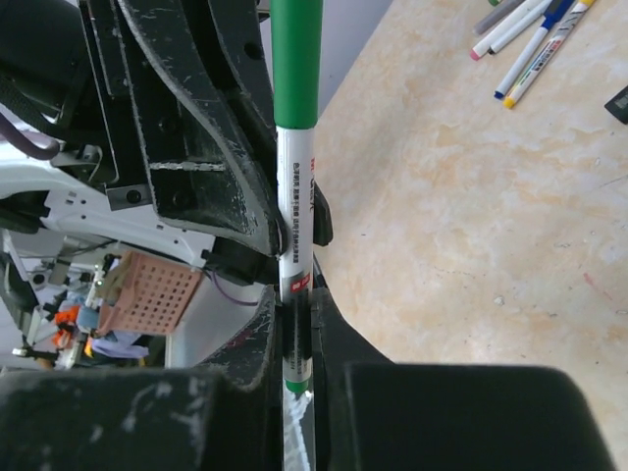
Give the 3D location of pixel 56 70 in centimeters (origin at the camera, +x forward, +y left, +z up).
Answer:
(19.3, 13.1, 8.6)

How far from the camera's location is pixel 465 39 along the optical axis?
0.456m

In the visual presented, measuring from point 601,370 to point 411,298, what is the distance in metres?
0.176

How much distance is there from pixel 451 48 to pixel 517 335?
0.358 metres

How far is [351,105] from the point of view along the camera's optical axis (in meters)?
0.636

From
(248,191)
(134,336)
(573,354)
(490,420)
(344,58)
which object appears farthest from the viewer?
(134,336)

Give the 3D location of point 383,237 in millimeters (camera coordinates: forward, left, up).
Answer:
(467, -84, 1)

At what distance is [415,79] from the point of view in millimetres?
513

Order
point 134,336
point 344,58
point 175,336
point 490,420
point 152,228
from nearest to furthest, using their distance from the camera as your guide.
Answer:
point 490,420 → point 152,228 → point 344,58 → point 175,336 → point 134,336

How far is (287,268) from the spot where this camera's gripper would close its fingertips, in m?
0.038

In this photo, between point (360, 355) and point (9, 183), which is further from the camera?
point (9, 183)

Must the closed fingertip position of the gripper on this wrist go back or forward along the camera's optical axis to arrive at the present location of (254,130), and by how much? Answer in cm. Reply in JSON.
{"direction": "back", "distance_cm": 2.2}

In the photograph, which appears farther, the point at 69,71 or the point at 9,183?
the point at 9,183

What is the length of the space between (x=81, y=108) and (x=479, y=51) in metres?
0.396

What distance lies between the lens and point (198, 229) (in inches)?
5.65

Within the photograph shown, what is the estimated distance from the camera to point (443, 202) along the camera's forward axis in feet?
1.328

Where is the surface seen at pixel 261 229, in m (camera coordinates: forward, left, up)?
(0.111, 0.015, 0.003)

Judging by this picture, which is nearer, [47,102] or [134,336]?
[47,102]

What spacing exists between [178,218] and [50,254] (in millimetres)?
842

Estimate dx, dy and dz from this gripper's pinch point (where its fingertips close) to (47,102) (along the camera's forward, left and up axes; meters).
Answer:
(0.054, 0.139, 0.093)

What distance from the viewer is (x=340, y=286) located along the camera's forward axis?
0.505 metres

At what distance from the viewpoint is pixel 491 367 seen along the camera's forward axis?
0.035m

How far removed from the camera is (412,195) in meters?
0.446

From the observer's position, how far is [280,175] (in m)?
0.101

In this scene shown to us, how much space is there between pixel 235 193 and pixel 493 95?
37.0 centimetres

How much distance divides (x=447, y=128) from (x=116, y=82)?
0.373 m

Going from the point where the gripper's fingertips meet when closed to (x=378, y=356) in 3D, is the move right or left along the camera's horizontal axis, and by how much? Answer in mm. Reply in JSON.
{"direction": "right", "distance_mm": 17}
